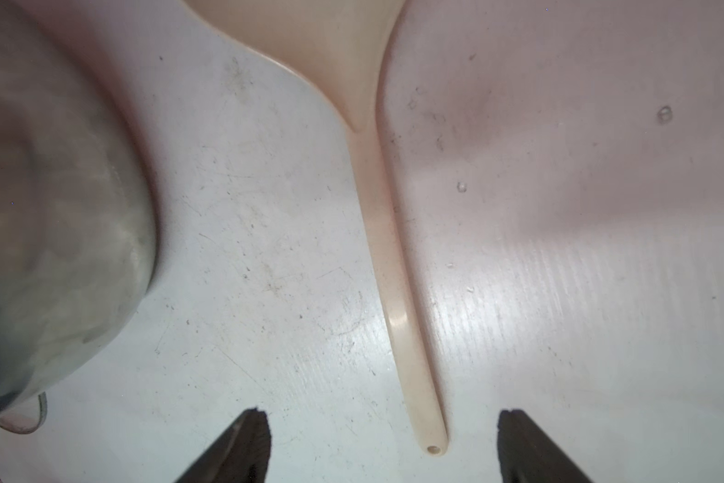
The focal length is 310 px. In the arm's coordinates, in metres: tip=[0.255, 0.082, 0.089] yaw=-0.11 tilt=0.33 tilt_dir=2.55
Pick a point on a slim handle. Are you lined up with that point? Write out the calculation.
Slim handle: at (393, 288)
Spot straight below the gripper: (436, 301)
Offset right in the image ≈ -0.023 m
Offset up in the image ≈ 0.008 m
Image right, in the arm's axes = (cos(yaw), sin(yaw)) = (cos(-0.11), sin(-0.11)) = (0.994, -0.110)
Image up, in the arm's axes = (-sin(yaw), cos(yaw)) = (0.110, 0.994)
Move = offset right × image right + offset up × image up = -0.023 × (0.994, -0.110) + 0.008 × (0.110, 0.994) = (-0.022, 0.010) m
Goal = tip + move = (0.255, 0.082) + (-0.022, 0.010) = (0.233, 0.092) m
Distance to move = √((-0.022)² + 0.010²) = 0.024 m
Lined up (within 0.02 m)? 0.024 ≥ 0.02, so no
